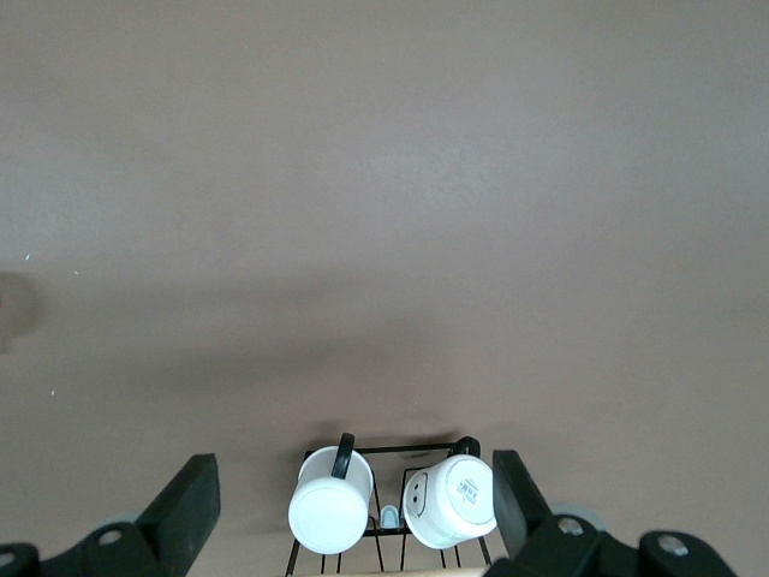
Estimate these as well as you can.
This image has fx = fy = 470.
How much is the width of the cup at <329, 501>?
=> 7.9 centimeters.
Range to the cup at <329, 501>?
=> 49.5 centimeters.
